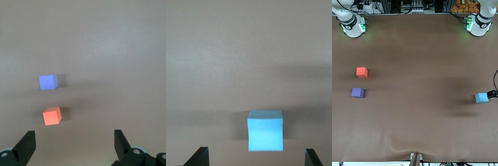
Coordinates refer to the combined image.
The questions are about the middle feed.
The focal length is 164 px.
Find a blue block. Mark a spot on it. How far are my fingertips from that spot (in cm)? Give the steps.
Where the fingertips would meet: at (257, 157), depth ≈ 16.4 cm
Blue block: at (265, 131), depth ≈ 28.1 cm
Ahead = object depth − fingertip depth = 28.1 − 16.4 = 11.7 cm
Right of the fingertips ≈ 0.6 cm
Down from the fingertips ≈ -0.2 cm
Distance = √(ahead² + right² + down²) = √(11.7² + 0.6² + (-0.2)²) = 11.7 cm
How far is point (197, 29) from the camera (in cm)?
30.9
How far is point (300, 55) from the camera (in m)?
0.32
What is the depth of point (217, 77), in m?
0.32
